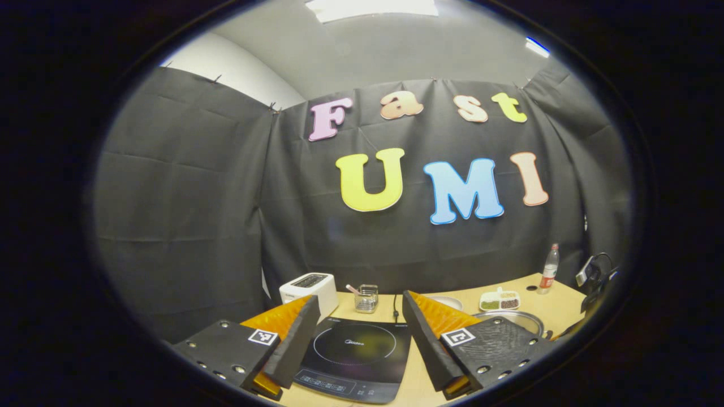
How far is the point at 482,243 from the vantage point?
71.4cm

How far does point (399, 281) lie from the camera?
79.9 centimetres

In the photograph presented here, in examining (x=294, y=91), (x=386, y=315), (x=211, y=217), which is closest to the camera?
(x=386, y=315)

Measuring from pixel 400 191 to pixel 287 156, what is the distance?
742 millimetres

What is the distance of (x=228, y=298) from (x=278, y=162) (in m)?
0.970

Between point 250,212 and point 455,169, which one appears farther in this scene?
point 250,212

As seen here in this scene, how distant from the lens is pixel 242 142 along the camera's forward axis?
911 mm

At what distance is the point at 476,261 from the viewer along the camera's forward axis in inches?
27.98

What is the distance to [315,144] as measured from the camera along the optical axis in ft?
3.303

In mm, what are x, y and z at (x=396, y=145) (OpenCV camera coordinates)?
(180, -366, 878)

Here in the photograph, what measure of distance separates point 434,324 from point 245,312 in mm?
1078

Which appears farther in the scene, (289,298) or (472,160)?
(472,160)

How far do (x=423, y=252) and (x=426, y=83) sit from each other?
1228 millimetres

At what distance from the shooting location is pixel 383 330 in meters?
0.401

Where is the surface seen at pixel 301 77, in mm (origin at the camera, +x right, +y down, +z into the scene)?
(-889, -2171, 1894)

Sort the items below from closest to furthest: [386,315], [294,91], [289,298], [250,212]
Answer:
[289,298] < [386,315] < [250,212] < [294,91]

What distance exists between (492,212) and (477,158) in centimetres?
31.8

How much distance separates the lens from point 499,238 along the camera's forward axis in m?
0.687

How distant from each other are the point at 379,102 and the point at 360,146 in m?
0.403

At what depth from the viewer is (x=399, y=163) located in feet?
2.798

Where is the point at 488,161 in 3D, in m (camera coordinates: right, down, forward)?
(0.638, -0.262, 0.728)

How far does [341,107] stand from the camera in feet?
3.375

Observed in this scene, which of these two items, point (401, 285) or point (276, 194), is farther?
point (276, 194)
